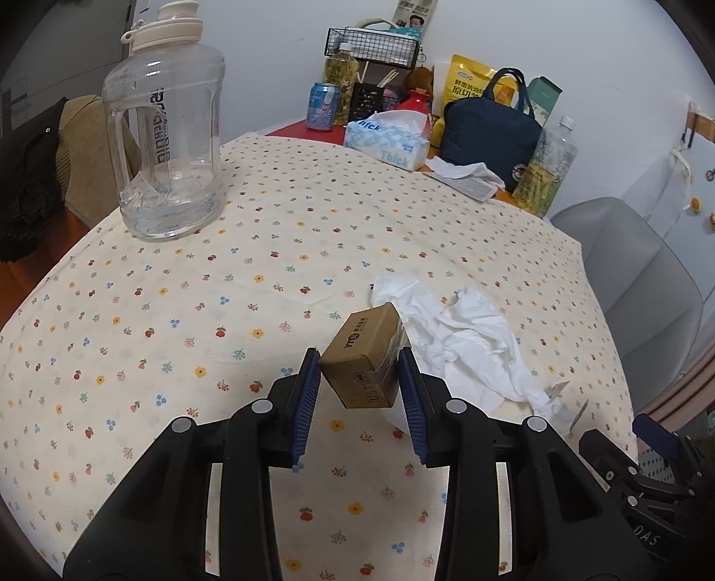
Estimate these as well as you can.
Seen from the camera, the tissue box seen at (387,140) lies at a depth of 41.5 cm.
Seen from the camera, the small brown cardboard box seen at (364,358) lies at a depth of 10.2 cm.
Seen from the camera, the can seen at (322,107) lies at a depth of 50.1 cm.
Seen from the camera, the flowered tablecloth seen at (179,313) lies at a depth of 16.8 cm.
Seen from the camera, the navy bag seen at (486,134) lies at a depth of 47.2 cm.
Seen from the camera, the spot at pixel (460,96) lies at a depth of 54.9 cm.
